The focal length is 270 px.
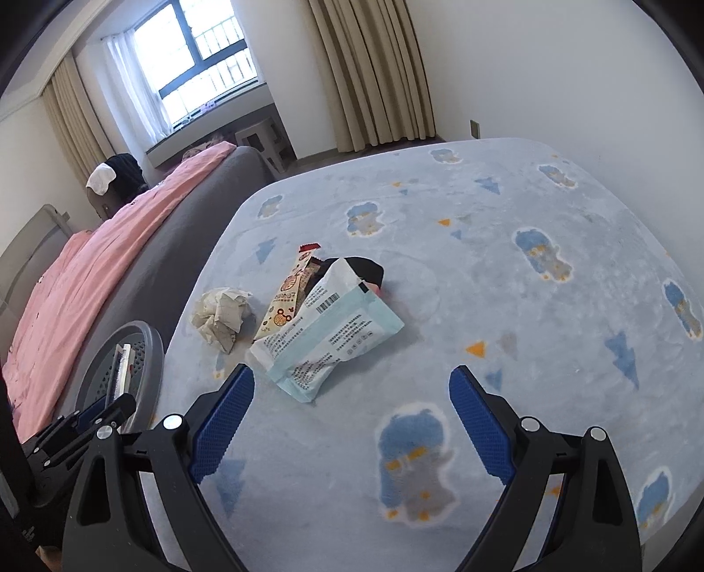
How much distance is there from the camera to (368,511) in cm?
13.6

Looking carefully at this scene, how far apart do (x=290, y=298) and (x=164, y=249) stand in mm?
507

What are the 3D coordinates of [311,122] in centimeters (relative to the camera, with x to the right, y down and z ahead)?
(-29.8, -125.2, 165.9)

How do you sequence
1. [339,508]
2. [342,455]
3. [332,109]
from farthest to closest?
1. [332,109]
2. [342,455]
3. [339,508]

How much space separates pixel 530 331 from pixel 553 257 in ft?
0.34

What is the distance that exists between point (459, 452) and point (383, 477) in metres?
0.05

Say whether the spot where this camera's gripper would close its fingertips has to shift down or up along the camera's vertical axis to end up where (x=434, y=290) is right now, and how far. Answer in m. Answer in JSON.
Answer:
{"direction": "up", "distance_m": 0.041}

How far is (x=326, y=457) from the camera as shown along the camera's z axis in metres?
0.17

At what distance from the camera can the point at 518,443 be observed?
0.06 meters

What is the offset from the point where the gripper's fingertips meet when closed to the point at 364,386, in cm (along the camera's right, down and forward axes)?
(0.8, 3.5, 7.1)

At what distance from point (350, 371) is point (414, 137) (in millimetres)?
1876

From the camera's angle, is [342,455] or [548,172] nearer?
[342,455]

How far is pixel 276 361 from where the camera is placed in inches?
8.21

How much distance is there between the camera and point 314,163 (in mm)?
1830

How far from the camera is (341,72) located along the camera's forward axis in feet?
4.20

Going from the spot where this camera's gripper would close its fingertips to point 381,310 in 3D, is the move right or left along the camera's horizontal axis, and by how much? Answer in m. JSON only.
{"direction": "right", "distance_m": 0.021}

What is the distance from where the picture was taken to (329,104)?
1.48 m

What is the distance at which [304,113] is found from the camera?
160.5cm

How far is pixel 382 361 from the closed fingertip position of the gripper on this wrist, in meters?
0.09

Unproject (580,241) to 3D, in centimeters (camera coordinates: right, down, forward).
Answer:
(26.4, -6.1, 22.7)

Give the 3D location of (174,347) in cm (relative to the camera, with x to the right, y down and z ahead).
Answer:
(-22.8, 6.8, 28.6)

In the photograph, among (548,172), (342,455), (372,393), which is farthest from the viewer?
(548,172)

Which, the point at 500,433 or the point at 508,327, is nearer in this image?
the point at 500,433

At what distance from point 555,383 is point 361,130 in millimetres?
1895

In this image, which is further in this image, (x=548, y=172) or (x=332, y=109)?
(x=332, y=109)

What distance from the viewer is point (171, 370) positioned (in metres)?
0.26

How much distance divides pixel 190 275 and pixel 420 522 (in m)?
0.69
